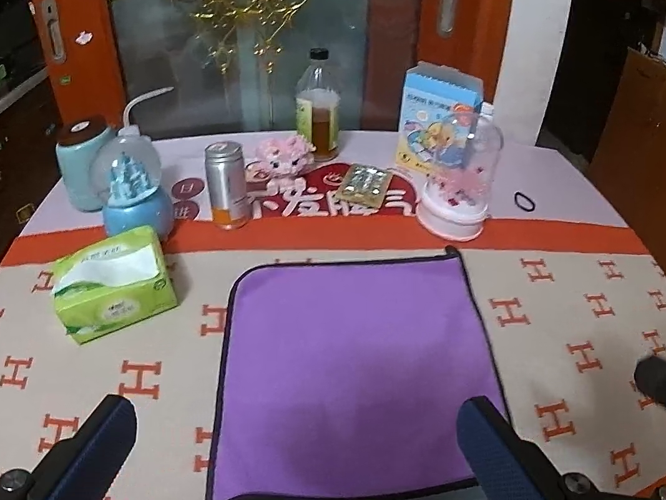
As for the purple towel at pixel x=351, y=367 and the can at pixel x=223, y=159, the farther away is the can.
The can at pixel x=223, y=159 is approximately 4.9 cm in width.
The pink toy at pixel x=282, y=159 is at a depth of 54.6 cm.
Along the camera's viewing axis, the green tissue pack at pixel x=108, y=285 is 37.0 cm out.
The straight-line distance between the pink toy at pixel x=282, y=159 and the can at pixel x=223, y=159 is 11.7 cm.
